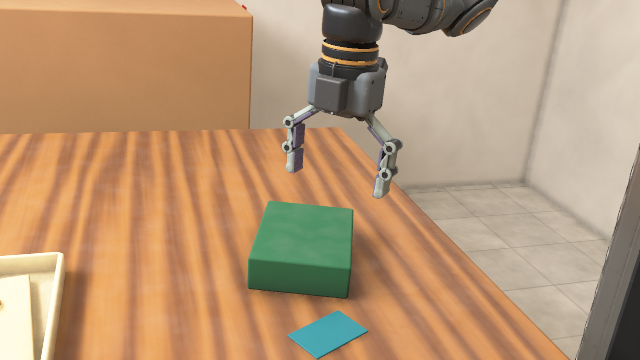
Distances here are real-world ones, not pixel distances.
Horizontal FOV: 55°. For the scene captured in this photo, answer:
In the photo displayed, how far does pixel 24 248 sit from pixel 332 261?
0.487 m

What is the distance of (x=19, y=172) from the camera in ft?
4.013

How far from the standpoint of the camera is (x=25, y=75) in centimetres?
154.1

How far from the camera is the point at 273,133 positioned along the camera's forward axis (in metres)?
1.561

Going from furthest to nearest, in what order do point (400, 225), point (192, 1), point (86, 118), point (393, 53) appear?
point (393, 53) → point (192, 1) → point (86, 118) → point (400, 225)

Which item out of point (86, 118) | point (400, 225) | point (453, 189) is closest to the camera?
point (400, 225)

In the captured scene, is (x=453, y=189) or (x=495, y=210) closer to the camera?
(x=495, y=210)

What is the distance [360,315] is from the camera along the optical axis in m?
0.867

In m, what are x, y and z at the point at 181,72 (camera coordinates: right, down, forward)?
(-0.373, -0.290, 1.651)

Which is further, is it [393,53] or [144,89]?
[393,53]

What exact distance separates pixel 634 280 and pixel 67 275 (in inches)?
38.60

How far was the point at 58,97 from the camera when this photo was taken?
1.585 meters

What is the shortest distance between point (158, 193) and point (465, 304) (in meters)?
0.615

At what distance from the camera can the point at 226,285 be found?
0.910m

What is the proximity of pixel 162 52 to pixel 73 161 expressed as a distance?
44.9 cm

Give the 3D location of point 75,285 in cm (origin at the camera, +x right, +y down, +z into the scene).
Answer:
(-35.1, 15.2, 88.1)

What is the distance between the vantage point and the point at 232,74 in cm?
169.3

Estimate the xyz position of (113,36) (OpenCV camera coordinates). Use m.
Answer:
(-0.527, -0.366, 1.565)

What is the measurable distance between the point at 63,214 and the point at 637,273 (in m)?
1.040

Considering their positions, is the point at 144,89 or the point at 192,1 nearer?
the point at 144,89

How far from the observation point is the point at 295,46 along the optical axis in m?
2.704

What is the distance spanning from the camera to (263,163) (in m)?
1.368

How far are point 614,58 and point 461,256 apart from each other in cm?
209.0
